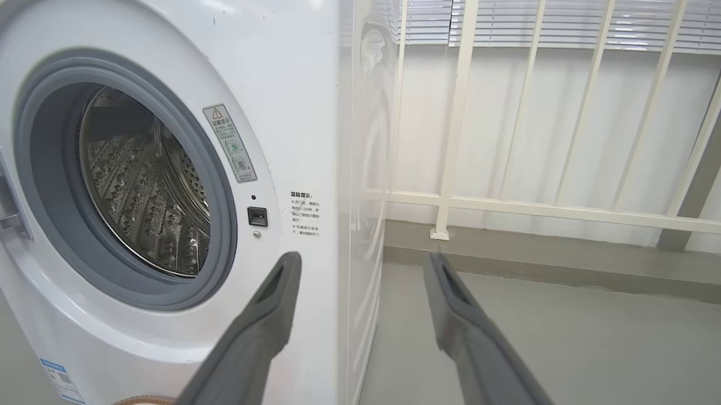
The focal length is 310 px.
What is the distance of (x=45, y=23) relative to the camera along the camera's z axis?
1.088 feet

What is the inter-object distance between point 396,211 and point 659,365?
3.249 ft

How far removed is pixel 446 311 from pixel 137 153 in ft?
2.727

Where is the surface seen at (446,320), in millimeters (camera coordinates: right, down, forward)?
(24, 32, 83)

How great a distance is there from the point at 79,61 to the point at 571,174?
1436 millimetres

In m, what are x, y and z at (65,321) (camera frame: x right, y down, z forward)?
(-0.486, 0.194, 0.462)

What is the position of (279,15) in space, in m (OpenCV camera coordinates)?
(-0.067, -0.154, 0.269)

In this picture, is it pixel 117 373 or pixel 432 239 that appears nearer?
pixel 117 373

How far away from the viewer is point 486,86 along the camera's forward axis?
122.9 centimetres

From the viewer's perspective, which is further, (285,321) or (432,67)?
(432,67)

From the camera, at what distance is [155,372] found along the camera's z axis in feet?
1.481

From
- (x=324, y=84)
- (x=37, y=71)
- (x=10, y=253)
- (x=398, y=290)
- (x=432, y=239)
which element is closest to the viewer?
(x=324, y=84)

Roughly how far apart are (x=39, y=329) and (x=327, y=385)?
1.751ft

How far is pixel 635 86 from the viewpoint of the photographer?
112.2 cm

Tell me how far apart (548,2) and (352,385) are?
1298 mm

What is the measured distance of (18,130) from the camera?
1.267ft

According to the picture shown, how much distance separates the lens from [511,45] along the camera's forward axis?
114.0cm

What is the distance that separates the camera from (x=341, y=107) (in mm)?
294

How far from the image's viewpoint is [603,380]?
0.701 metres

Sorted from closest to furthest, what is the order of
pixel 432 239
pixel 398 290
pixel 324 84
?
1. pixel 324 84
2. pixel 398 290
3. pixel 432 239

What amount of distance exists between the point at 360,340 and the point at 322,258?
27.6cm

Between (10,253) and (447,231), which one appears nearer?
(10,253)

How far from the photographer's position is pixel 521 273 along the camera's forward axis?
1128 mm
